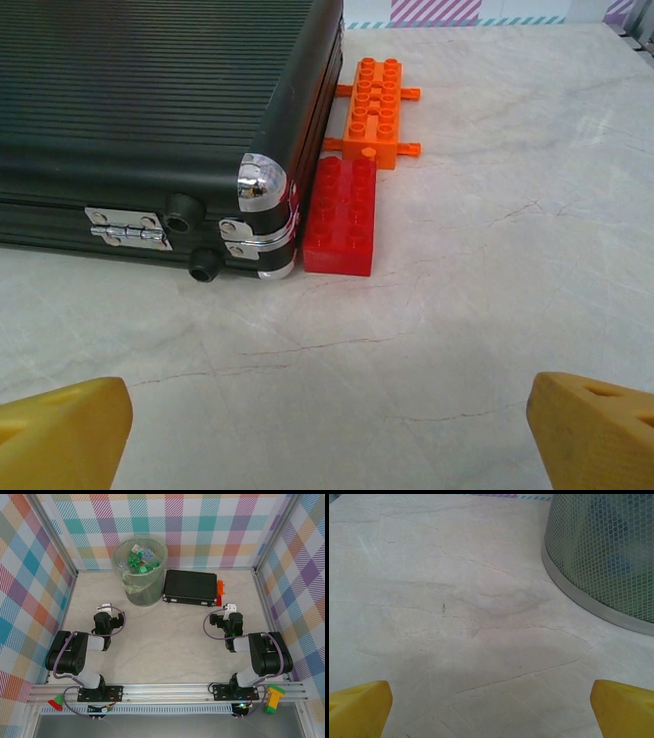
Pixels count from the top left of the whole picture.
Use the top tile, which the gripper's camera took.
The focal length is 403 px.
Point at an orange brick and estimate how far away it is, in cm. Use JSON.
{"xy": [377, 98], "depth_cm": 25.6}
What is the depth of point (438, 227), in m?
0.210
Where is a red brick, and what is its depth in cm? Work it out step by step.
Location: (343, 215)
Opposite edges: (309, 213), (375, 216)
Apparent size = sqrt((375 - 309)^2 + (216 - 213)^2) = 66 px
True size ≈ 3.1 cm
Depth = focal length * true size / apparent size = 403 * 3.1 / 66 = 18.9 cm
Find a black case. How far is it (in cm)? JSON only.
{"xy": [153, 112], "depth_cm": 16.9}
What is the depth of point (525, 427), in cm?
14.6
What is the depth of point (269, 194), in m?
0.144
